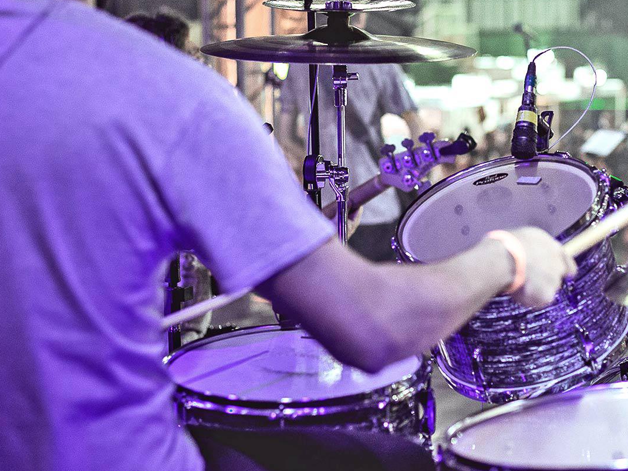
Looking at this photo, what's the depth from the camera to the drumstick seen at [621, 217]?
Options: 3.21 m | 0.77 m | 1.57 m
1.57 m

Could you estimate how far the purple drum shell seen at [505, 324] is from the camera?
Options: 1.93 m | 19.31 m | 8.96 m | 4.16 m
1.93 m

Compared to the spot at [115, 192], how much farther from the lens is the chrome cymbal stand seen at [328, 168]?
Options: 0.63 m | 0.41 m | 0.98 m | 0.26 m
0.98 m

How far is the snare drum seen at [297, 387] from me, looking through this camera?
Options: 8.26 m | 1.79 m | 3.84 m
1.79 m

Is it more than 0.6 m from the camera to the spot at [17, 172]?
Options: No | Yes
Yes

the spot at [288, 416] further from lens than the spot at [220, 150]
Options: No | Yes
Yes

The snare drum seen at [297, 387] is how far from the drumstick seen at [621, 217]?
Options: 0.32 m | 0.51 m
0.51 m

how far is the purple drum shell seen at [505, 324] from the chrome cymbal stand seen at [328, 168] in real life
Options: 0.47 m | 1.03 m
0.47 m

